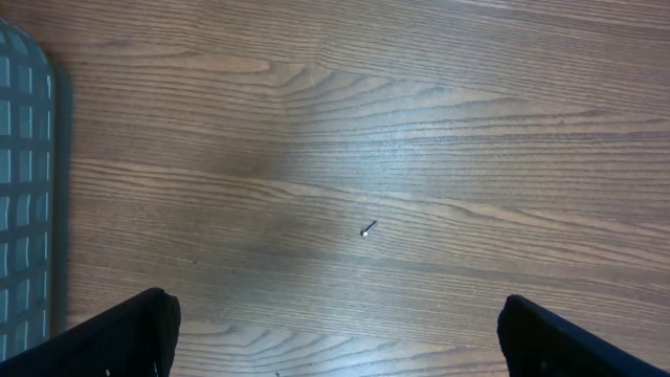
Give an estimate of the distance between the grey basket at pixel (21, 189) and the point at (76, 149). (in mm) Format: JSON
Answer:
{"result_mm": 91}
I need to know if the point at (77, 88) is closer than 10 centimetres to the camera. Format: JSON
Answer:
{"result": false}
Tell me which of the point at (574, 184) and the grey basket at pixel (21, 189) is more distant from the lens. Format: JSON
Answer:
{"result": "point at (574, 184)"}
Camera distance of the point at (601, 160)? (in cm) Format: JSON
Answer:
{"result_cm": 38}
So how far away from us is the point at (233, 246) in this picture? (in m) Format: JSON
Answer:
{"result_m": 0.36}
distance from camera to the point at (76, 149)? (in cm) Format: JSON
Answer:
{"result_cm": 35}
